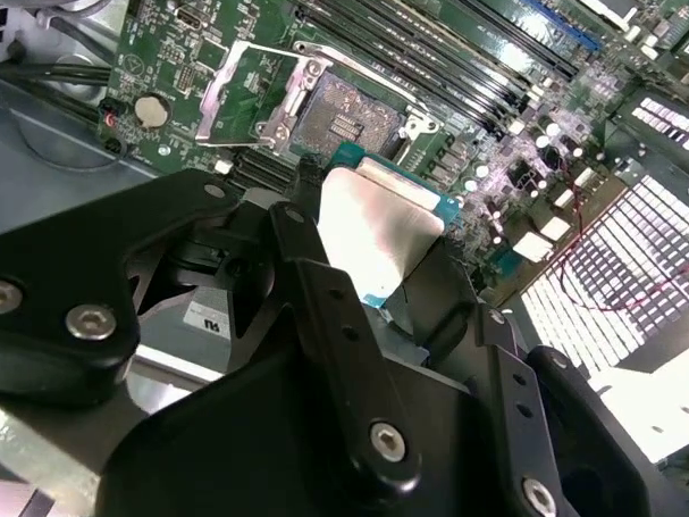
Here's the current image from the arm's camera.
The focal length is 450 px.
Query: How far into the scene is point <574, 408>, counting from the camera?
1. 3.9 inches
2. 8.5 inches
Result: 1. 3.9 inches
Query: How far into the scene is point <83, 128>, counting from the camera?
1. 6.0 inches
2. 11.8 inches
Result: 2. 11.8 inches
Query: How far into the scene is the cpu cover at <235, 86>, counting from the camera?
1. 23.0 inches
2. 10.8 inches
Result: 2. 10.8 inches
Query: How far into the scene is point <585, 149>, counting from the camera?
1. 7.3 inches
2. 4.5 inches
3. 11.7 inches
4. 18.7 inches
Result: 3. 11.7 inches
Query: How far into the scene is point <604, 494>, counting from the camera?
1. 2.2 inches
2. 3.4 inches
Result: 2. 3.4 inches
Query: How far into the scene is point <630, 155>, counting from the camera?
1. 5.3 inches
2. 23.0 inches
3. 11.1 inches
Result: 3. 11.1 inches
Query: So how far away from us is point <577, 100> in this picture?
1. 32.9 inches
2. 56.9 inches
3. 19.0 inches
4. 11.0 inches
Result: 4. 11.0 inches
